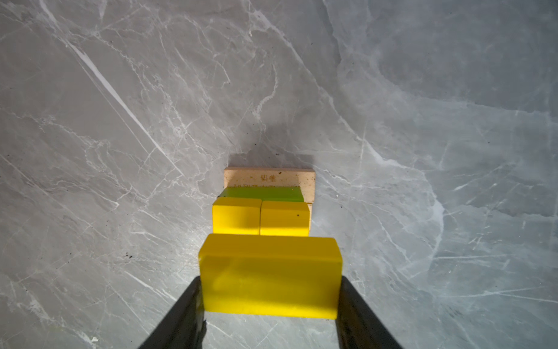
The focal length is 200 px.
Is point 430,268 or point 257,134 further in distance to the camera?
point 430,268

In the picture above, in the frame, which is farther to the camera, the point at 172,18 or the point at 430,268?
the point at 430,268

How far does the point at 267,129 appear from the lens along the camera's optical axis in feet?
0.566

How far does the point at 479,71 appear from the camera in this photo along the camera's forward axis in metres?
0.165

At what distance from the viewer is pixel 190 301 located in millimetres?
76

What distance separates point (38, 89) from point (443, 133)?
0.345 m

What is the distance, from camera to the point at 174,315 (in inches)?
2.73

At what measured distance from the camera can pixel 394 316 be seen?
0.209m

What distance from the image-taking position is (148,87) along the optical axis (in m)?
0.165

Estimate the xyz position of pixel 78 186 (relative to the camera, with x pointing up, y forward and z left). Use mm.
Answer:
(-10, 182, 187)

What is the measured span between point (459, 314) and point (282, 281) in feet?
0.754

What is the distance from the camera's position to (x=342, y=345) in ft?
0.287

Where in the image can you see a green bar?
(260, 193)

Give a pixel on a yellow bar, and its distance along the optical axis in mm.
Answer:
[270,274], 85 mm

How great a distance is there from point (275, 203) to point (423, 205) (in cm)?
14.2

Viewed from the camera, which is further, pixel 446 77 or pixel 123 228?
pixel 123 228

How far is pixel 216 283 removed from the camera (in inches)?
3.43

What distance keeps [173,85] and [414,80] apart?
0.196 meters

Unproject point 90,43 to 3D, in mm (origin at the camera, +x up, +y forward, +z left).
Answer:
(100, 158, 154)
